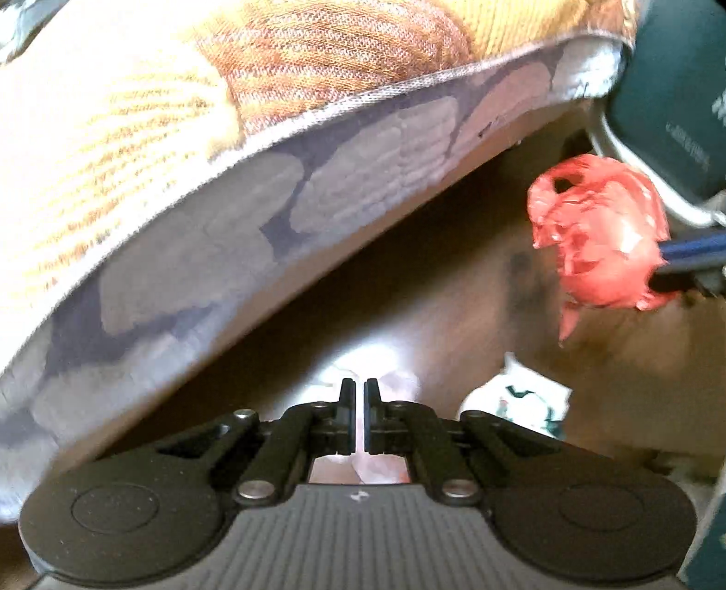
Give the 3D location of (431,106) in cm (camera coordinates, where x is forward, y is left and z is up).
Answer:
(13.7, -3.1, 8.5)

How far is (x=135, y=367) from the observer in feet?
0.457

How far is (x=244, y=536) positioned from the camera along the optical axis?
0.150ft

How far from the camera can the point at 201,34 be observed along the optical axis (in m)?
0.099

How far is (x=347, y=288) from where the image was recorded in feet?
1.585

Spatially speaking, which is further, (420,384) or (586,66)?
(420,384)

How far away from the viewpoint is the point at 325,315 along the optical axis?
18.53 inches

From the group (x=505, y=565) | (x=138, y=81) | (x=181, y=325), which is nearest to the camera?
(x=505, y=565)

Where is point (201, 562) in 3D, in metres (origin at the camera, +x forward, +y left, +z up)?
(0.038, 0.025, -0.041)

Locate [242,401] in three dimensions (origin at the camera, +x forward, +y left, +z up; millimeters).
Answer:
(437, 164, -144)

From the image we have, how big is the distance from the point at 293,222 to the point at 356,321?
1.096ft

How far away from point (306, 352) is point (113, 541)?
0.424 metres

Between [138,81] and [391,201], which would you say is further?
[391,201]

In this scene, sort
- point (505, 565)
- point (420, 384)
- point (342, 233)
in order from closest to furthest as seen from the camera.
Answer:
point (505, 565) → point (342, 233) → point (420, 384)

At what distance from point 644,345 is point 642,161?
1.048ft

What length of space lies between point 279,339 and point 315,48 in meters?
0.399

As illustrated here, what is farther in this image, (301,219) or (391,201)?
(391,201)

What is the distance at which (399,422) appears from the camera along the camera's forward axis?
97mm

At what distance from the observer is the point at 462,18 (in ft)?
0.398

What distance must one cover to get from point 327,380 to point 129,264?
36.4 centimetres

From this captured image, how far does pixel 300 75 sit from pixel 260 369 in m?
0.405

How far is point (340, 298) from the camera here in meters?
0.478

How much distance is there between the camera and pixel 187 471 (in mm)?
60
